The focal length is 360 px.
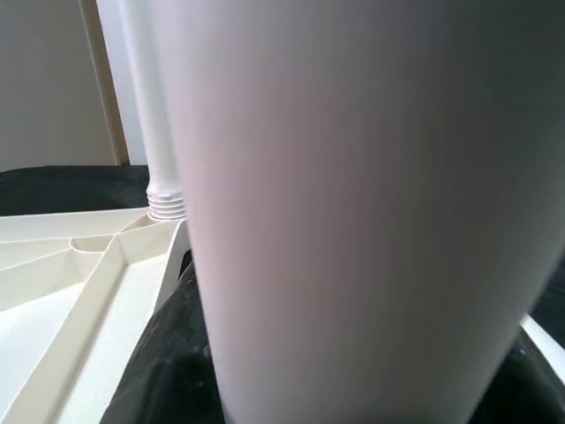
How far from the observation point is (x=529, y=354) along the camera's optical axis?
61mm

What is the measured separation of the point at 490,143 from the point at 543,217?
0.016 m

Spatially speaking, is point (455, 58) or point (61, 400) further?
point (61, 400)

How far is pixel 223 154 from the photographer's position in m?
0.048

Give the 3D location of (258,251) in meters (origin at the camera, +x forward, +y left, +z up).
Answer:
(0.051, 0.003, -0.006)

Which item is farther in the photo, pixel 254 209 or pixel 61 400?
pixel 61 400

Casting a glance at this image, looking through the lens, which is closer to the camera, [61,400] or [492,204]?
[492,204]

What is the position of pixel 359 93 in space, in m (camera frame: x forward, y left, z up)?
(0.040, -0.009, 0.013)

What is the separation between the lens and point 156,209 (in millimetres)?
327

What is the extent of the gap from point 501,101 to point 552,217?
2.0cm

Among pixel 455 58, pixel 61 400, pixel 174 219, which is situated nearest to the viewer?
pixel 455 58

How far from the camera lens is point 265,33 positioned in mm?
40

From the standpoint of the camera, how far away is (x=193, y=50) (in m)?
0.045

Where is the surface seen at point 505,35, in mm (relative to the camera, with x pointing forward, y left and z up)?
(36, -23, 18)

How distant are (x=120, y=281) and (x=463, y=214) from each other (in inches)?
13.02

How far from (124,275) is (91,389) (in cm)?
12.6

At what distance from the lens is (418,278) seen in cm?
4.9

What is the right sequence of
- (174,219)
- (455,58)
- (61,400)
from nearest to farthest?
(455,58) < (61,400) < (174,219)

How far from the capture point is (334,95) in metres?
0.040

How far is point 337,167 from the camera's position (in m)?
0.043

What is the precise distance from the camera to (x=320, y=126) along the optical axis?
4.2cm

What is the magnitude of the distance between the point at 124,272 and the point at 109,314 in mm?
55
